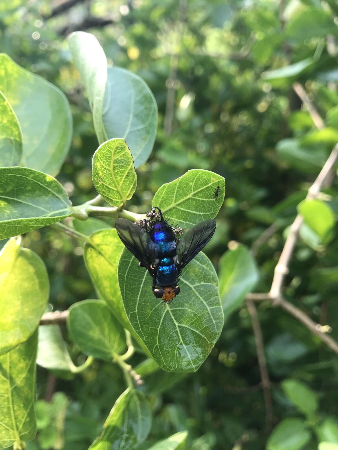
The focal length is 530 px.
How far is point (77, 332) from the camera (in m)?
0.13
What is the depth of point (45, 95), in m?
0.13
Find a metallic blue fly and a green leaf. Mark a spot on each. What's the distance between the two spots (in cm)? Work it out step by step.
Metallic blue fly: pixel (163, 249), depth ≈ 10.6 cm
Green leaf: pixel (176, 317), depth ≈ 10.0 cm
Offset in the image plane ≈ 1.3 cm
Depth offset = 10.6 - 10.0 = 0.6 cm
Straight-line distance = √(offset in the image plane² + depth offset²) = √(1.3² + 0.6²) = 1.4 cm
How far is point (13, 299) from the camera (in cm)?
10.7
